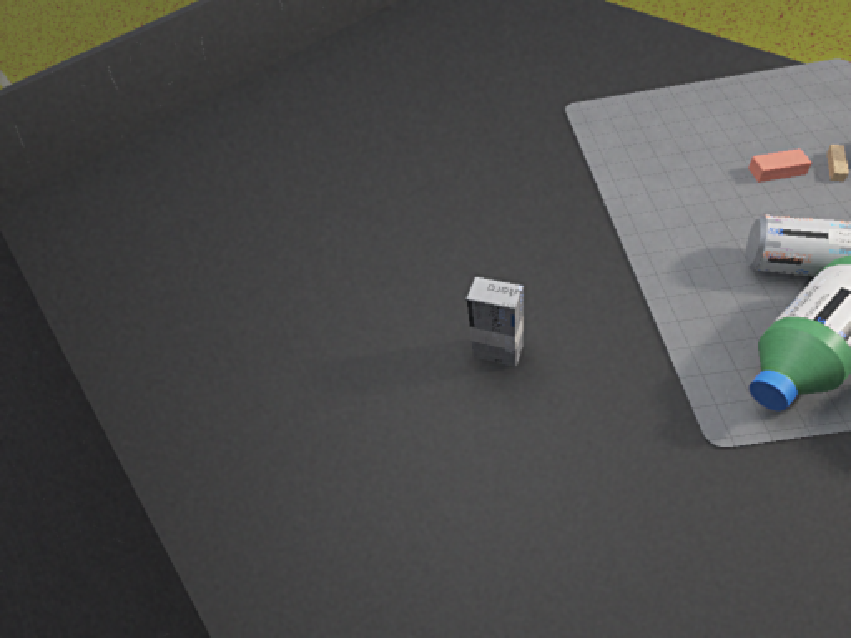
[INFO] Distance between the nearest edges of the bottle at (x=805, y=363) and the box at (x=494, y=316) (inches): 7.4 inches
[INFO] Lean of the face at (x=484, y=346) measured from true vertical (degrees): 0°
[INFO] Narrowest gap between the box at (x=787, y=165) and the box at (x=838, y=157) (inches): 0.9 inches
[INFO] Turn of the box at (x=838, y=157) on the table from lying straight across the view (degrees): 72°
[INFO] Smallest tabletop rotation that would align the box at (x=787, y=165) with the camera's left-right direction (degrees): 5°
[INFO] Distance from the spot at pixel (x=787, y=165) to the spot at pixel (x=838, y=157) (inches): 2.4 inches
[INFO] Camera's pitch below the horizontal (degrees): 52°
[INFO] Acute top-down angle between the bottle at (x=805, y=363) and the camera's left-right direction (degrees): 41°
